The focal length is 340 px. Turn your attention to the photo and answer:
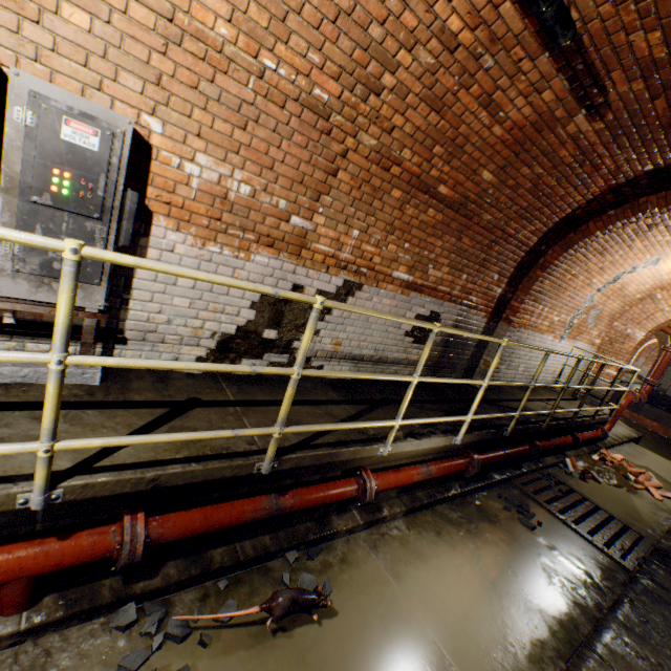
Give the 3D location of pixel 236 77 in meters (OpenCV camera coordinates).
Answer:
(-0.73, -1.90, 2.46)

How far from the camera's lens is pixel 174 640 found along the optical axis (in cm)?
207

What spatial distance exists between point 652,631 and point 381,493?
2.79m

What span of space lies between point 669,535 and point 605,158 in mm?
5651

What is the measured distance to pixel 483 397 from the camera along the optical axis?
587 centimetres

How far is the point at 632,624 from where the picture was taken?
127 inches

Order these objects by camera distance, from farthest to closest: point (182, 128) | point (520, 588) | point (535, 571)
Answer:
point (535, 571)
point (520, 588)
point (182, 128)

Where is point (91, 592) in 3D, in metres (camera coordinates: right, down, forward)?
(-1.50, 1.59, 2.07)

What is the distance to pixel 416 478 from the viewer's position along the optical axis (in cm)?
381

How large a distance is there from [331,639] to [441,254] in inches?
166

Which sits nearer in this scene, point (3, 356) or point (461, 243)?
point (3, 356)

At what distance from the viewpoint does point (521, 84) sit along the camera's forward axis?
3.02m

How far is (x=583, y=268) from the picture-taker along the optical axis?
6574mm

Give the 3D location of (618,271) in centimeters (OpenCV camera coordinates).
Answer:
(597, -136, 709)

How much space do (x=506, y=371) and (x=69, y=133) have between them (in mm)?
7650

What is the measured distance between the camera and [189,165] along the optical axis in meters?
2.64

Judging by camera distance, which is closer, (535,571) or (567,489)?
(535,571)

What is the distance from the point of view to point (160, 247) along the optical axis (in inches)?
110

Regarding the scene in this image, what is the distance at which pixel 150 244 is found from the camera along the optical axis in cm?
273

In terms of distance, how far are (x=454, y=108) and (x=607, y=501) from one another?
6769 millimetres

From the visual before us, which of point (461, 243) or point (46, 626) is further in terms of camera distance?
point (461, 243)

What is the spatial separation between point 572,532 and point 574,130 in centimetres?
505

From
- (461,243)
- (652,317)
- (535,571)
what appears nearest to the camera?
(535,571)
